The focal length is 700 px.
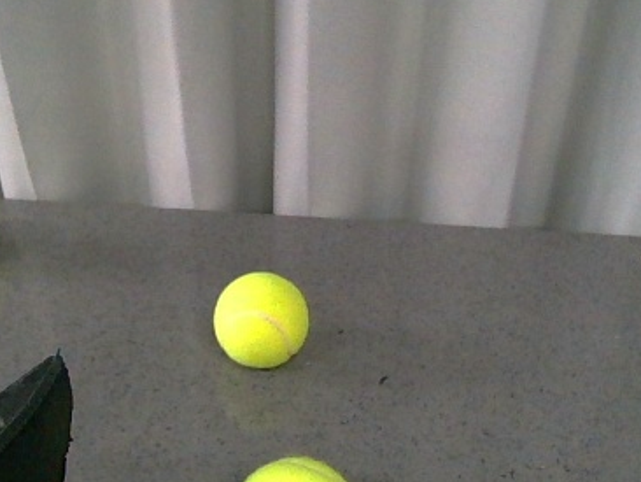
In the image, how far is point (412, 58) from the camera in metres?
0.641

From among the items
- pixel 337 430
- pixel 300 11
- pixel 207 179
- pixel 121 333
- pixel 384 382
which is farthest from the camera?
pixel 207 179

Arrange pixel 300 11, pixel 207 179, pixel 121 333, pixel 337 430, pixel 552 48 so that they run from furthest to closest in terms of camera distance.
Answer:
pixel 207 179 → pixel 552 48 → pixel 300 11 → pixel 121 333 → pixel 337 430

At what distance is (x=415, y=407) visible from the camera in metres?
0.483

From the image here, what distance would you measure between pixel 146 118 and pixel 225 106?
80 millimetres

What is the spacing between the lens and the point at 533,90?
25.39 inches

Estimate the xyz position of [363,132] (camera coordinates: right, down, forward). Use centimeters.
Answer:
(4.0, -10.4, 66.8)

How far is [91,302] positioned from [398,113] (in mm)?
331

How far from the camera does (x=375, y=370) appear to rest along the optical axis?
0.512 metres

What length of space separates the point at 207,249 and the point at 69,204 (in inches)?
6.70

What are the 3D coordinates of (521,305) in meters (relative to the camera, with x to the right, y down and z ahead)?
(0.167, 0.054, 0.591)

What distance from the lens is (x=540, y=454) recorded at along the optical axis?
0.453m

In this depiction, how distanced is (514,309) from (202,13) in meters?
0.366

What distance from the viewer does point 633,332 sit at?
569 mm

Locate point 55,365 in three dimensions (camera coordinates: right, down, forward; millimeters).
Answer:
(-37, 17, 95)

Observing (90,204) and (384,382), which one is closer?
(384,382)

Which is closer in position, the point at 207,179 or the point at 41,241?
the point at 41,241

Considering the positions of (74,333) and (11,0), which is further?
(11,0)

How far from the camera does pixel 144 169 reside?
711 millimetres

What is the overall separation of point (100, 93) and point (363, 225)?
0.957 ft

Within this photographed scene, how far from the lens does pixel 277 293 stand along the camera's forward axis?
1.596 ft

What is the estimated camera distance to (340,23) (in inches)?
23.54

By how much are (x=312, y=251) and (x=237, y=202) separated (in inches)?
4.70
